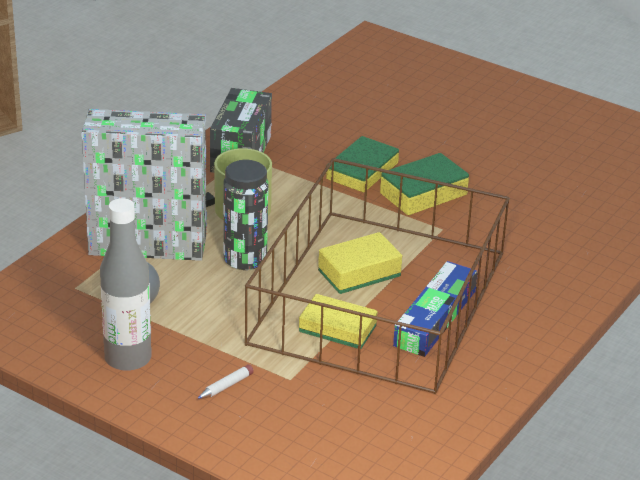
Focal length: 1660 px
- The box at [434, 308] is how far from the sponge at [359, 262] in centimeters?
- 14 centimetres.
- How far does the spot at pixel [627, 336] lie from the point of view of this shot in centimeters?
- 374 centimetres.
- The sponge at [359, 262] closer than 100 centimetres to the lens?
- No.
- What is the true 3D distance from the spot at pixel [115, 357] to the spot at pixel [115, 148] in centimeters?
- 29 centimetres.
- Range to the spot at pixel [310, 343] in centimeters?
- 216 centimetres.
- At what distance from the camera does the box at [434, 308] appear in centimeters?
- 217 centimetres.
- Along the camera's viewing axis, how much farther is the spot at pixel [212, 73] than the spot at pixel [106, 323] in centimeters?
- 259 centimetres.
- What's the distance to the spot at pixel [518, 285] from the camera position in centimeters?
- 228 centimetres.
